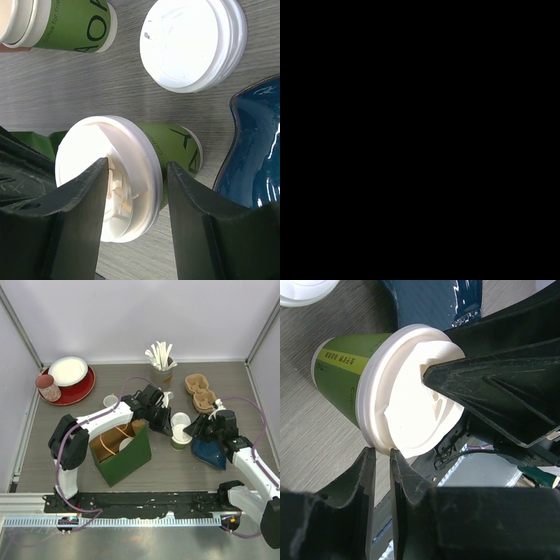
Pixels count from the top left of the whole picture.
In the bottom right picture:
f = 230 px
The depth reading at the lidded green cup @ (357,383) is fourteen centimetres.
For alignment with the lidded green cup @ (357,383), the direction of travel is left.
